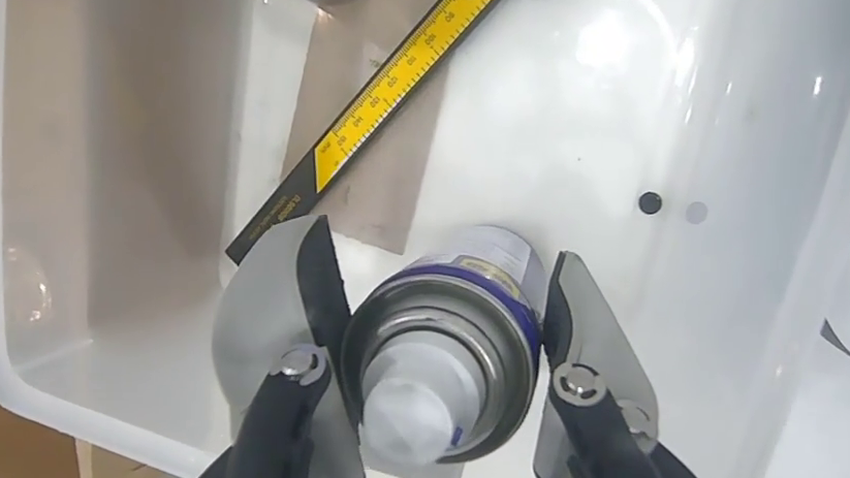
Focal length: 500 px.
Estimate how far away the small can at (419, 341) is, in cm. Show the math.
Actual span: about 4.3 cm
Edge pixels: (345, 334), (539, 354)
Apparent span = sqrt((539 - 345)^2 + (354 - 334)^2) = 195 px
Depth = focal length * actual span / apparent span = 500 * 4.3 / 195 = 11.0 cm
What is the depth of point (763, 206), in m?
0.168
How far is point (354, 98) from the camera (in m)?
0.183
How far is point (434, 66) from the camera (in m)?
0.176
